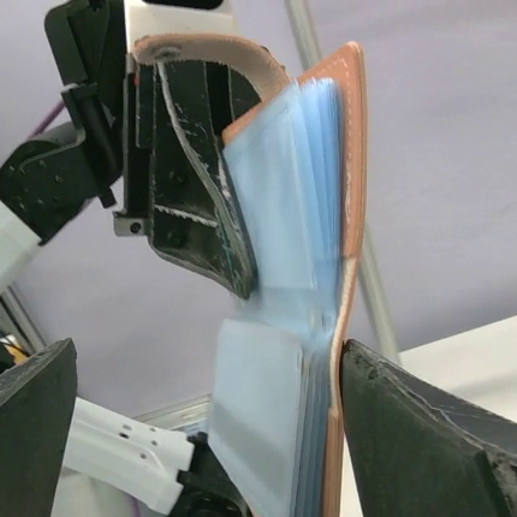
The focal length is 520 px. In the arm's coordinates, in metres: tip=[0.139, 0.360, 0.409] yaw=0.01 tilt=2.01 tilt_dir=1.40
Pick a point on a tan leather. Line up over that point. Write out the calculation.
Tan leather: pixel (229, 51)
Going straight down, the gripper lands at: (263, 477)
Error right in the picture ≈ 0.036 m (as if seen from straight overhead; perspective puts the point's pixel left of the landing spot)
Error up in the picture ≈ 0.065 m
Picture right, in the arm's axes = (cos(yaw), sin(yaw)) = (cos(0.01), sin(0.01)) = (1.000, 0.010)
Picture up, in the arm's axes = (-sin(yaw), cos(yaw)) = (-0.010, 1.000)
Move = error right · picture right + error up · picture up = 0.036 · (1.000, 0.010) + 0.065 · (-0.010, 1.000) = (0.035, 0.065) m
Target = tip + move = (0.139, 0.360) + (0.035, 0.065) = (0.174, 0.425) m
Distance to move = √(0.035² + 0.065²) = 0.074 m
Lined up to begin with (within 0.02 m)? 0.074 ≥ 0.02, so no
